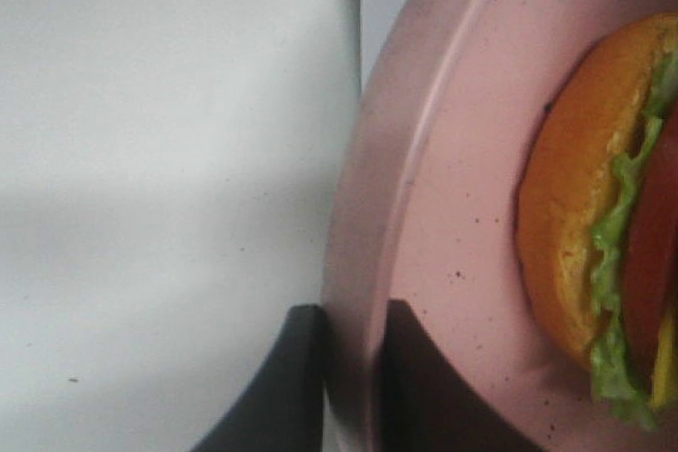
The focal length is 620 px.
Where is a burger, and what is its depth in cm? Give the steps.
Location: (627, 231)
Endpoints: (626, 25), (626, 420)
Size in pixels = 420 - 25 = 395 px
Real size ≈ 10.5 cm
Distance from the camera = focal length * real size / size in pixels = 620 * 10.5 / 395 = 16.5 cm
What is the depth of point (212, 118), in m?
0.195
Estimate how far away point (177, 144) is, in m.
0.190
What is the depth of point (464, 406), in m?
0.082
